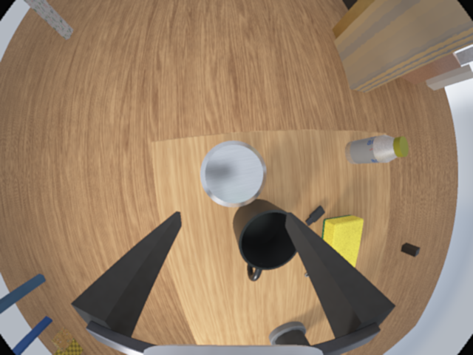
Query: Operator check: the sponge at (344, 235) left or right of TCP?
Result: right
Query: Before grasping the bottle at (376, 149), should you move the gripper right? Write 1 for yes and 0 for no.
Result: 1
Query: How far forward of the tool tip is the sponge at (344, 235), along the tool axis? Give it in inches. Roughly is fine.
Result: 3 in
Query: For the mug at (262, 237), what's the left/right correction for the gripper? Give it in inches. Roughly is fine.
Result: right by 2 in
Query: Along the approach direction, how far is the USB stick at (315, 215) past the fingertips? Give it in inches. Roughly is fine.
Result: 4 in
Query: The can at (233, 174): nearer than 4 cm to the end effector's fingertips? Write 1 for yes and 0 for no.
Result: 0
